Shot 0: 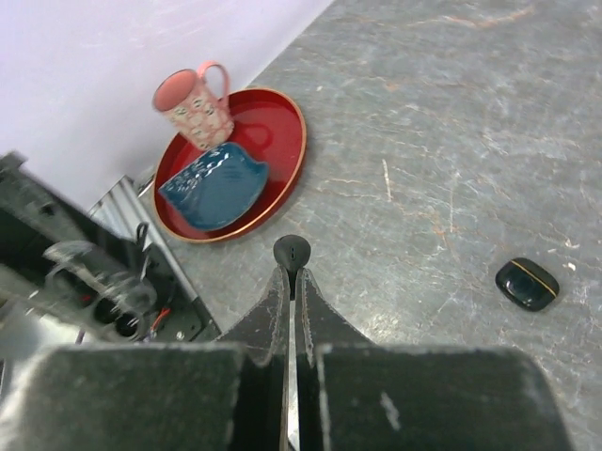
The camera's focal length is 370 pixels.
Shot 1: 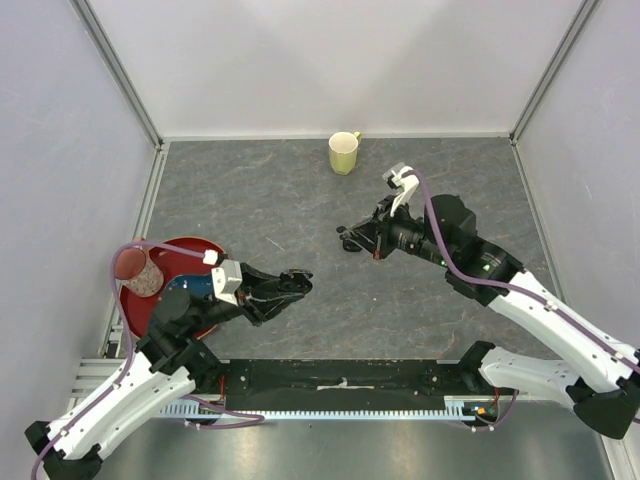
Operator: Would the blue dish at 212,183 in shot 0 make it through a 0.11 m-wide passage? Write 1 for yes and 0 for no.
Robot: 0
